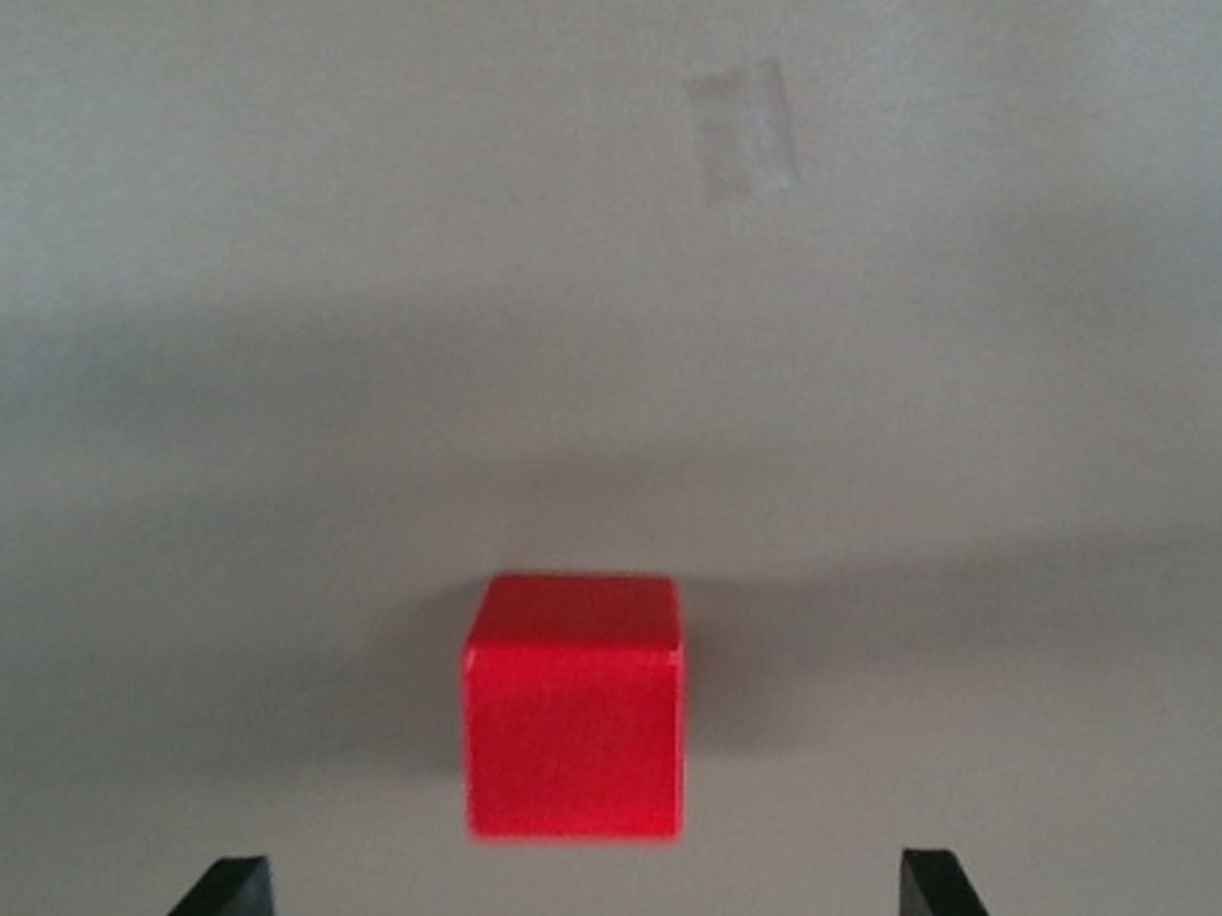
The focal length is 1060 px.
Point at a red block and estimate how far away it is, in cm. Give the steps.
Position in the image: (575, 660)
Edge pixels: (574, 575), (574, 838)
Size in the image = 838 - 575 = 263 px
True size ~ 6.4 cm
Distance from the camera = focal length * true size / size in the image = 1060 * 6.4 / 263 = 25.8 cm
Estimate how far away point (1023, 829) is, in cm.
29.9
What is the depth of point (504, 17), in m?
0.244
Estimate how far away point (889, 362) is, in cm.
26.6
